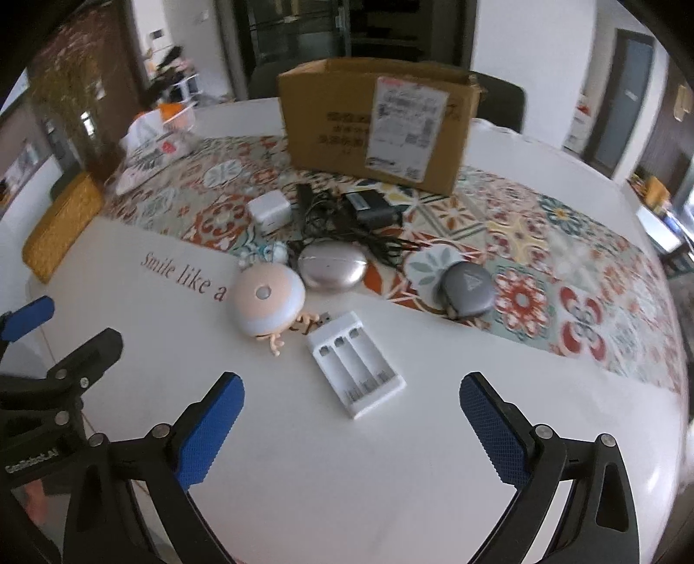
> With the gripper opened to 0.07 meters, will the white battery charger fit between the fingers? Yes or no?
yes
> Let me know the depth of the white battery charger. (in metres)
approximately 0.207 meters
> What would a ruler say the white battery charger is, lengthwise? (in metres)
approximately 0.076 meters
> Looking at this photo, is the white charger cube or the silver oval case at pixel [333, 271] farther from where the picture was taken?
the white charger cube
> Seen from the camera, which is farther off, the open cardboard box or the grey round case at pixel [467, 289]?
the open cardboard box
